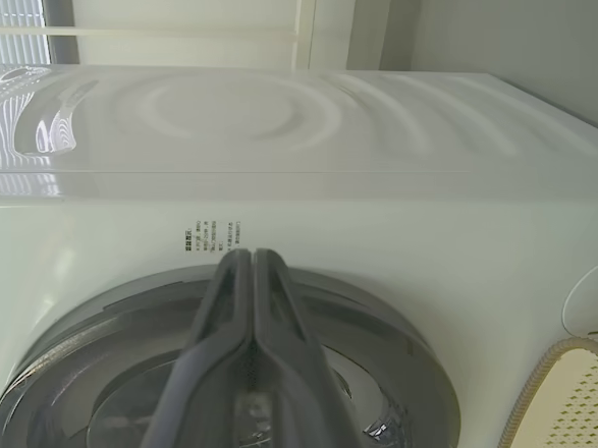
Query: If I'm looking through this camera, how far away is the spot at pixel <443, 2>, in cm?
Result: 101.4 cm
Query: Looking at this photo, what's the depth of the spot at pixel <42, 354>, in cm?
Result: 40.0 cm
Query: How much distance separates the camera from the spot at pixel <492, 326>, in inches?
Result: 20.1 in
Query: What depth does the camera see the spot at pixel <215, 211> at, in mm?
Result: 399 mm
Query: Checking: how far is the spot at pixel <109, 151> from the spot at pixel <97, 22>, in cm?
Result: 86.6 cm
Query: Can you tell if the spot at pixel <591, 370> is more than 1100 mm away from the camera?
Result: No
